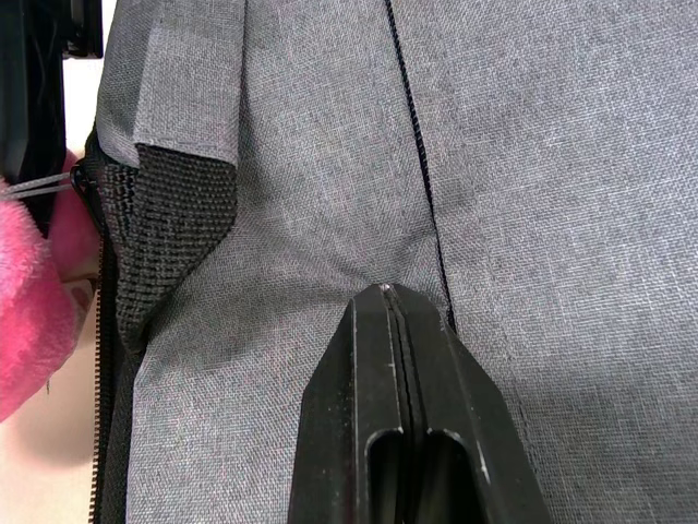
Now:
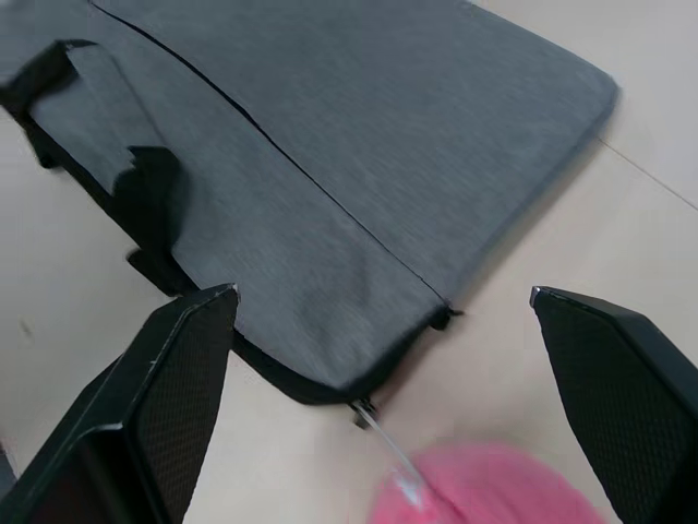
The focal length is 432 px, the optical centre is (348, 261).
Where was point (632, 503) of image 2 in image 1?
on the gripper
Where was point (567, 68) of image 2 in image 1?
out of view
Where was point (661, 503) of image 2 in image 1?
on the gripper
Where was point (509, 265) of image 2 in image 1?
out of view
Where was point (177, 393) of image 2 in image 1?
on the gripper
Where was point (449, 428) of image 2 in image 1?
out of view
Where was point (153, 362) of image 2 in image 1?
on the gripper
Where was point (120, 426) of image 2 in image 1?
on the gripper
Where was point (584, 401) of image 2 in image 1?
on the gripper
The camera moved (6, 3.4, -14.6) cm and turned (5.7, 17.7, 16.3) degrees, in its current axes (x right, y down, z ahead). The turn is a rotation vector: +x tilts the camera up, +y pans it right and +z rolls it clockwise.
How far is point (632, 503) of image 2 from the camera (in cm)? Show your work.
Same point in image 1: it moves with the camera, so can't triangulate
Estimated depth ≈ 6.8 cm
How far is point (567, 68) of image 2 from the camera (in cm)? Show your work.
Same point in image 1: out of view, so can't triangulate
Estimated depth ≈ 25.9 cm
